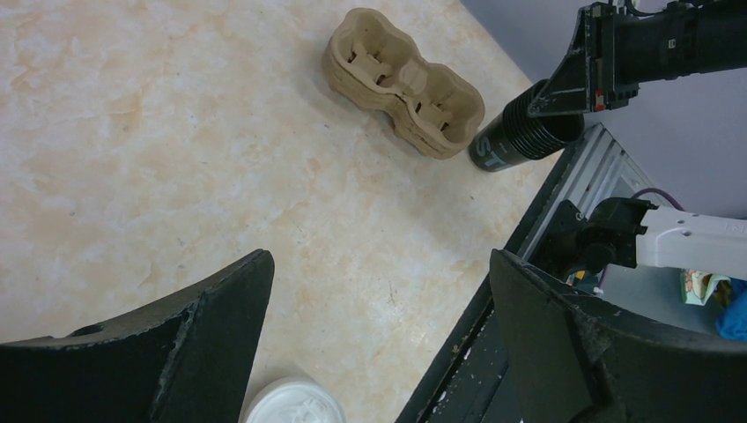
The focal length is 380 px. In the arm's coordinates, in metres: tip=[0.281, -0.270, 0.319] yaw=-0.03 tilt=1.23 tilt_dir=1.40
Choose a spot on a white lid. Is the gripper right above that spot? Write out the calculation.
White lid: at (294, 401)
Spot straight below the gripper: (274, 313)
Offset right in the image ≈ 0.019 m
Offset up in the image ≈ -0.082 m
Image right, in the arm's axes = (cos(yaw), sin(yaw)) = (cos(-0.03), sin(-0.03)) = (1.000, -0.030)
Image up, in the arm's axes = (-sin(yaw), cos(yaw)) = (0.030, 1.000)
Move = offset right × image right + offset up × image up = 0.019 × (1.000, -0.030) + (-0.082) × (0.030, 1.000) = (0.017, -0.083) m
New position = tip + move = (0.281, -0.270) + (0.017, -0.083) = (0.298, -0.353) m
Distance to move = √(0.017² + (-0.083)²) = 0.085 m
Lined up (within 0.02 m)? 0.085 ≥ 0.02, so no
